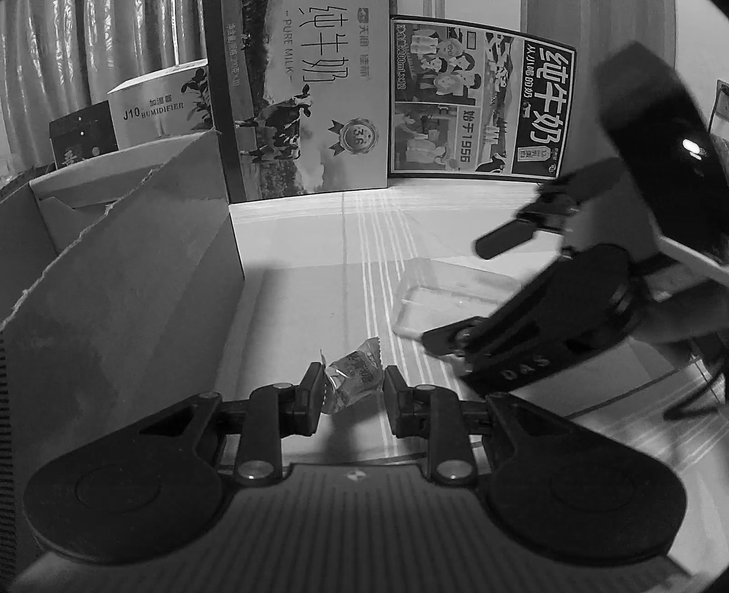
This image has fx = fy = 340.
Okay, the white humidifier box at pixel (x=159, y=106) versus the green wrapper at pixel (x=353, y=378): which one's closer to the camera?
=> The green wrapper
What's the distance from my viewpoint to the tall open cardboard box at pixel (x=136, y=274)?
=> Approximately 116 millimetres
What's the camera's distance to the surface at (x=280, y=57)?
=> Approximately 298 millimetres
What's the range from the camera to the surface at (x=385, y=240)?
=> Approximately 324 millimetres
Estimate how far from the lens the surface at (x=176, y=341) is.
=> Approximately 150 millimetres
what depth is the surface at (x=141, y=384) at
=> Approximately 114 millimetres
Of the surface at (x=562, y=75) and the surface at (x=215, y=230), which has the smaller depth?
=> The surface at (x=215, y=230)
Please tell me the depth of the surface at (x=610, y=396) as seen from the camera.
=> Approximately 175 millimetres
